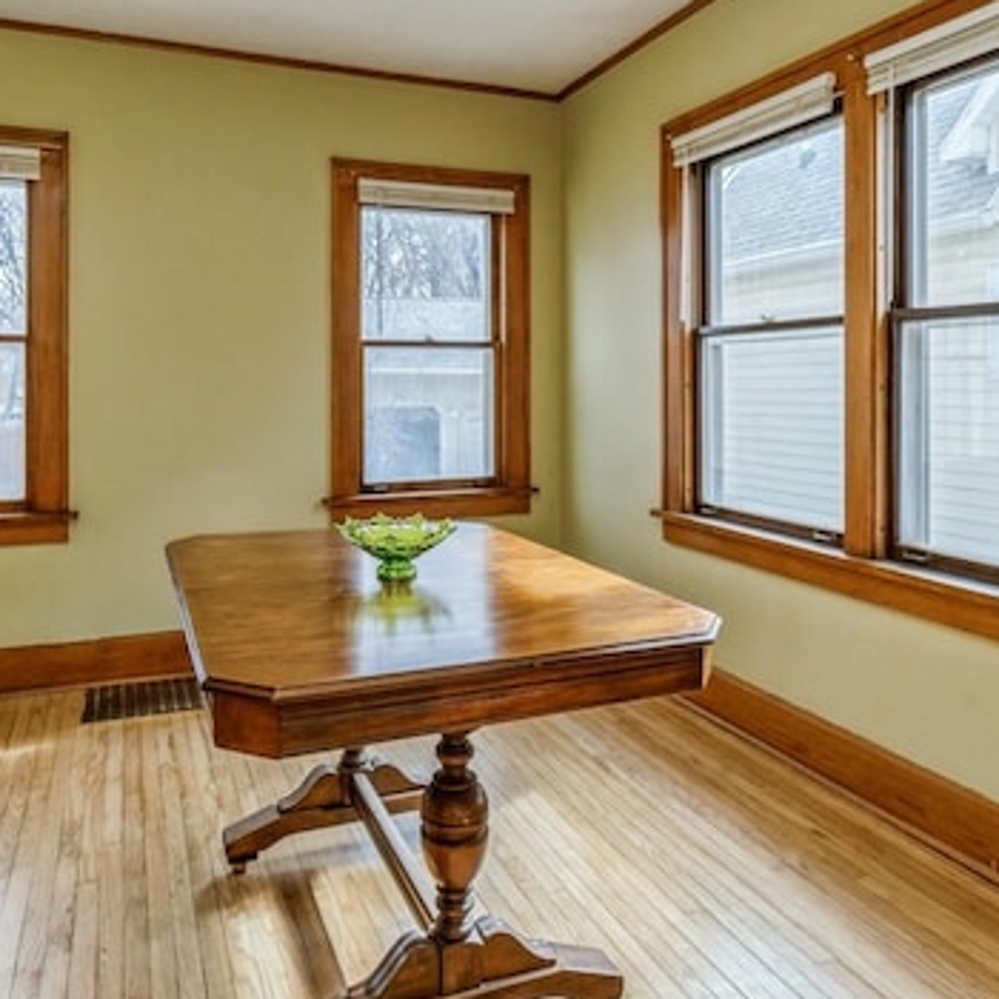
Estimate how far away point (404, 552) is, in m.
2.043
